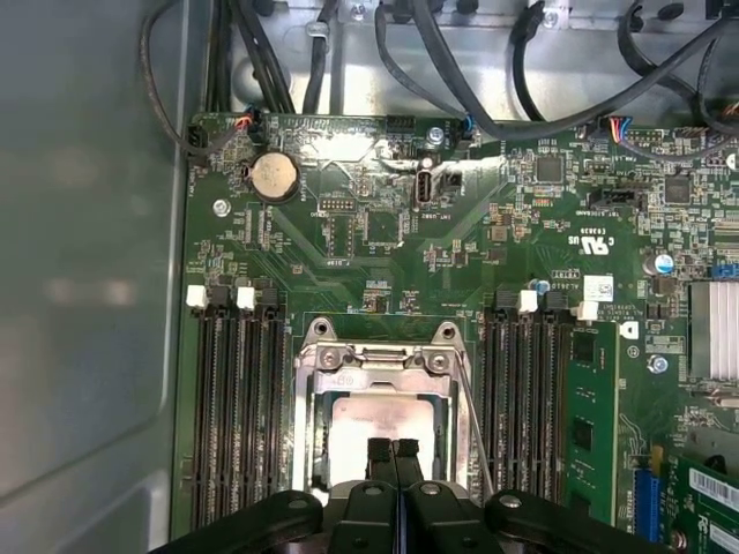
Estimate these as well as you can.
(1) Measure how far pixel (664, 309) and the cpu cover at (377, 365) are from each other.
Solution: Approximately 12.8 centimeters
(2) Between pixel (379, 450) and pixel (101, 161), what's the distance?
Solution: Approximately 12.8 centimeters
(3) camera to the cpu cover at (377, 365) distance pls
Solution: Approximately 19.4 centimeters
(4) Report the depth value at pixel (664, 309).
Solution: Approximately 19.9 centimeters
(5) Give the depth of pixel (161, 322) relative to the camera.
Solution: Approximately 19.0 centimeters
